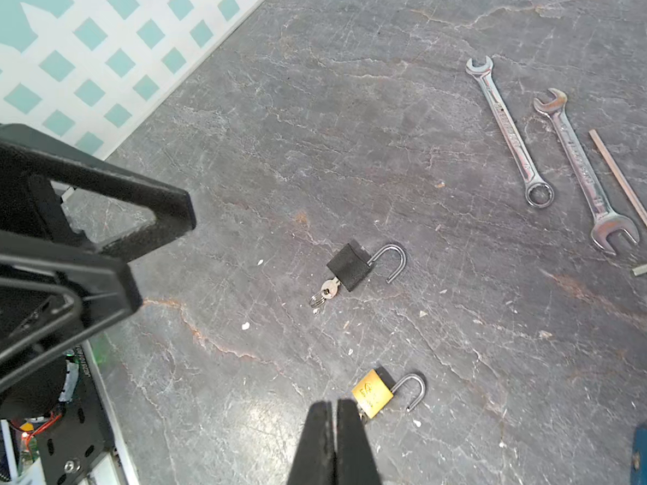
Depth check: which is nearer the camera, the spot at pixel (433, 183) or the brass padlock at (373, 392)?
1) the spot at pixel (433, 183)
2) the brass padlock at (373, 392)
2
Where along the depth axis is the hex key at (634, 199), counting from the camera?
1) 11 inches
2) 7 inches
1
Measure how far the brass padlock at (373, 392) and the spot at pixel (624, 267) are from each other.
1) 4 inches
2) 8 inches
2
How far away does the black padlock at (350, 267) sit from the point where this was shot?
1) 8 inches
2) 20 inches
3) 13 inches
4) 31 inches
3
How far does the camera sit from the spot at pixel (624, 267)?
1) 10 inches
2) 15 inches
3) 31 inches
4) 22 inches
1
Distance, the black padlock at (350, 267) to the hex key at (634, 199)?
1) 9 inches
2) 35 inches
3) 5 inches
4) 18 inches
1
